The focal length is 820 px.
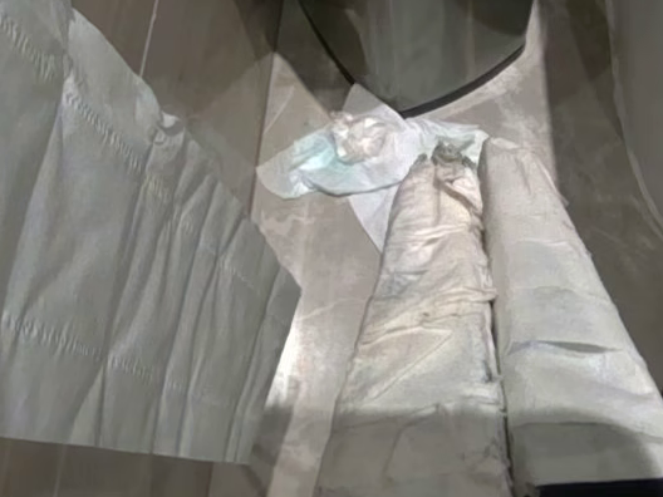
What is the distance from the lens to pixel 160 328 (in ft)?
0.891

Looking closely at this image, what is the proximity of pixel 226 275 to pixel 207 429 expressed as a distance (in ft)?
0.201

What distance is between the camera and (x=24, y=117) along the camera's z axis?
175mm

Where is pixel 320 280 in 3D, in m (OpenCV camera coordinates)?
(-0.008, 0.027, 0.732)

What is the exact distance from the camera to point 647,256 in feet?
2.316

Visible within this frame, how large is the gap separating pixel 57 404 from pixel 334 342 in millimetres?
510

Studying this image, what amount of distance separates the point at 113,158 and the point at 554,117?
1.990 feet

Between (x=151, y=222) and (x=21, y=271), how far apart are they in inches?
2.74

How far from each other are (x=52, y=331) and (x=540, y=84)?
0.649 meters

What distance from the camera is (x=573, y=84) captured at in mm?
760

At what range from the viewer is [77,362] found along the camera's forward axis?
216 millimetres

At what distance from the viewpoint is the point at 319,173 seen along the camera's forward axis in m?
0.760

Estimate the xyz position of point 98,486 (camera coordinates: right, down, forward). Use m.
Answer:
(-0.132, 0.136, 0.483)

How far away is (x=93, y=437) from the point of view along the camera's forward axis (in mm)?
233

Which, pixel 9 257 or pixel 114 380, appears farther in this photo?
pixel 114 380

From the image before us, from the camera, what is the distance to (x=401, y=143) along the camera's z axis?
29.45 inches

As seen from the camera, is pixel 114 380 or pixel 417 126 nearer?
pixel 114 380

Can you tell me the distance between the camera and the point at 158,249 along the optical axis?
0.262m

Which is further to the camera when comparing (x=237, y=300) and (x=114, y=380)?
(x=237, y=300)

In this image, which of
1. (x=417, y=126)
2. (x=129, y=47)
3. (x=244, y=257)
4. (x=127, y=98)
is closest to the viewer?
(x=127, y=98)

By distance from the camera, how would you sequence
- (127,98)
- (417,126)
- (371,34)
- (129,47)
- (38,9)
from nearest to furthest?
(38,9), (127,98), (129,47), (371,34), (417,126)

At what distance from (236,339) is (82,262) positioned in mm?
148

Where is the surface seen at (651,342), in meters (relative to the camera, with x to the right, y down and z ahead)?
(0.276, 0.080, 0.685)
